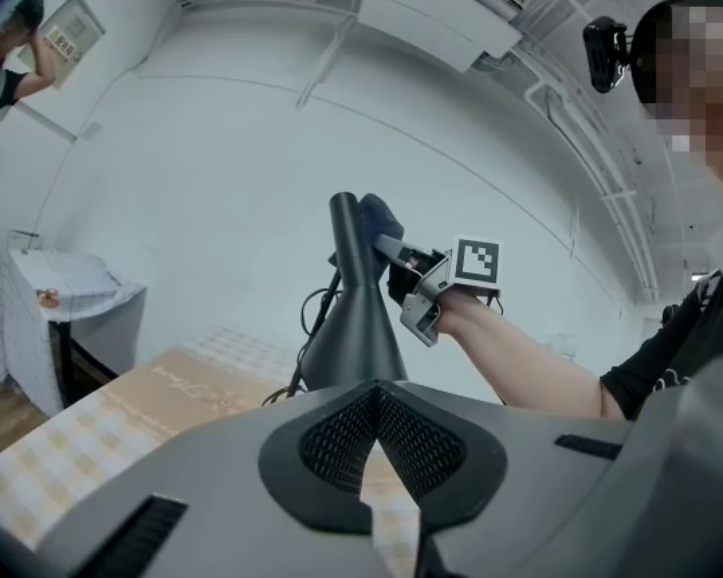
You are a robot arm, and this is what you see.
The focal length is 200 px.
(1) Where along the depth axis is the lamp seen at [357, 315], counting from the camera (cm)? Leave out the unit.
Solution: 22.1
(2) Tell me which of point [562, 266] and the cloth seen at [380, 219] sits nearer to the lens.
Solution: cloth seen at [380, 219]
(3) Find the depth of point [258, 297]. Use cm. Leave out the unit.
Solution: 95.5
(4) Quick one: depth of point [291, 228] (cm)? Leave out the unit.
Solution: 97.6
